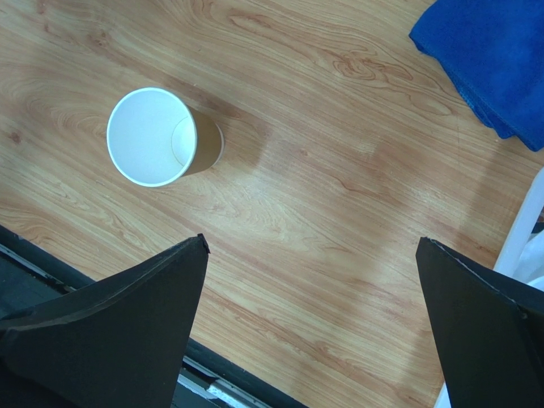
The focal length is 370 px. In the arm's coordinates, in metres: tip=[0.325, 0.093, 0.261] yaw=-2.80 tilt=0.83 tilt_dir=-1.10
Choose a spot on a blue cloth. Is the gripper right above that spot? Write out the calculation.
Blue cloth: at (534, 55)
Where the gripper would land: (347, 205)
Gap right in the picture ≈ 0.169 m
Gap up in the picture ≈ 0.134 m
Picture right, in the arm's axes = (cos(yaw), sin(yaw)) = (cos(-2.80), sin(-2.80)) = (-0.942, -0.335)
Picture up, in the arm's axes = (-sin(yaw), cos(yaw)) = (0.335, -0.942)
Move = gap right × picture right + gap up × picture up = 0.169 × (-0.942, -0.335) + 0.134 × (0.335, -0.942) = (-0.114, -0.183) m
Goal = tip + move = (0.325, 0.093) + (-0.114, -0.183) = (0.211, -0.090) m
Distance to move = √((-0.114)² + (-0.183)²) = 0.216 m
Lined up (within 0.02 m)? 0.216 ≥ 0.02, so no
